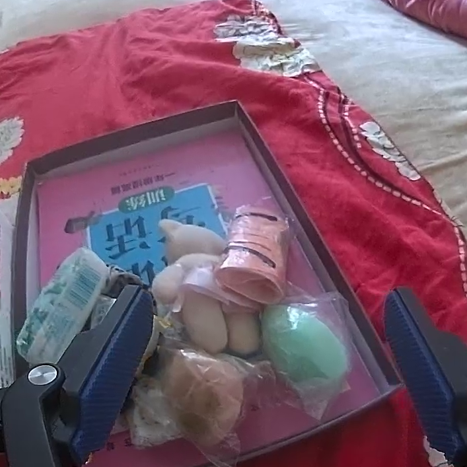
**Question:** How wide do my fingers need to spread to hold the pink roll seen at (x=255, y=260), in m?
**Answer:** 0.041 m

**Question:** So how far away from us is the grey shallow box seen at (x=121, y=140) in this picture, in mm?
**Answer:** 380 mm

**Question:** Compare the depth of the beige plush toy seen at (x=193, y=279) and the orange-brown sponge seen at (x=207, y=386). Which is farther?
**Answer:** the beige plush toy

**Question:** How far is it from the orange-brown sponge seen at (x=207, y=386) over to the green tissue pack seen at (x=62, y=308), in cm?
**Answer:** 9.4 cm

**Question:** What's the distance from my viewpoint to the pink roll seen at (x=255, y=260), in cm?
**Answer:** 23.4 cm

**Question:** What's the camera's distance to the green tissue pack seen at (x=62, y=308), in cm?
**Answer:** 20.2 cm

